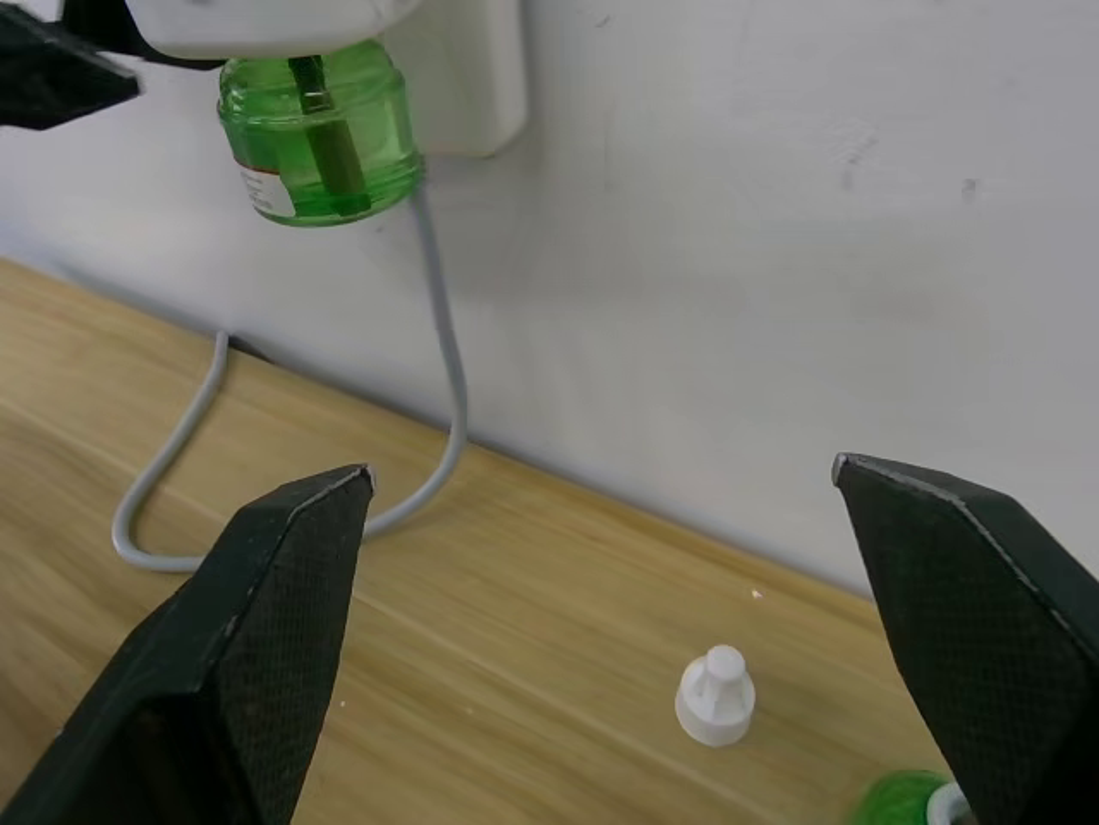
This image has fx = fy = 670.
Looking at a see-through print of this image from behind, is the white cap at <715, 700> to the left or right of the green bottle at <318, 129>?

left

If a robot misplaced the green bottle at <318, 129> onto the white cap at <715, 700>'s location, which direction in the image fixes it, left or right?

left

